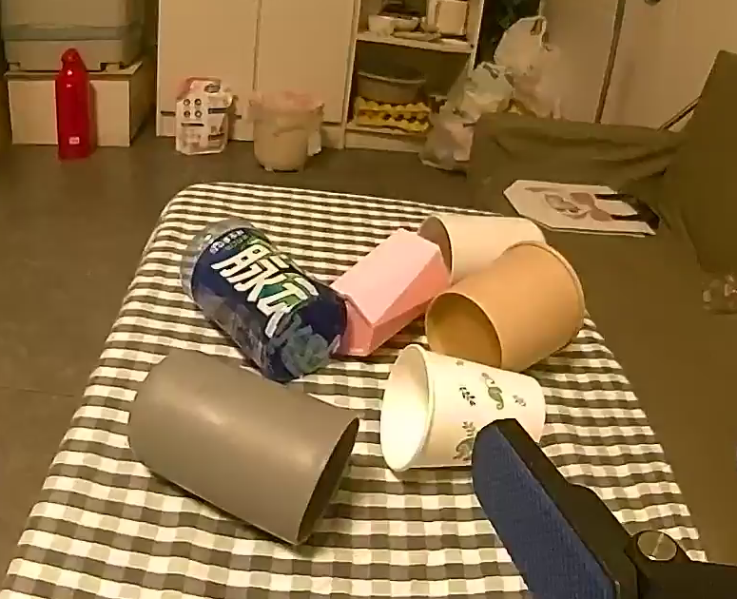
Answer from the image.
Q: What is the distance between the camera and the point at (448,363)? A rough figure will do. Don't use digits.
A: Thirty-two centimetres
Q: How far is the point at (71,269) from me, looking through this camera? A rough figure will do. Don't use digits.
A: One hundred twenty-seven centimetres
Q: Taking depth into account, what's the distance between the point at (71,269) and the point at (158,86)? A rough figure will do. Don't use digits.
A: Ninety-eight centimetres
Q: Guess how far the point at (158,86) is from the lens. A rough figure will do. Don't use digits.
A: One hundred ninety-four centimetres
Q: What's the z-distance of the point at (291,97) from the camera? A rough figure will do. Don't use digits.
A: One hundred ninety-two centimetres
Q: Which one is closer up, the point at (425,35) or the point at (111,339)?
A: The point at (111,339)
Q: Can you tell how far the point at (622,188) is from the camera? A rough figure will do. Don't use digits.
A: One hundred thirty-six centimetres
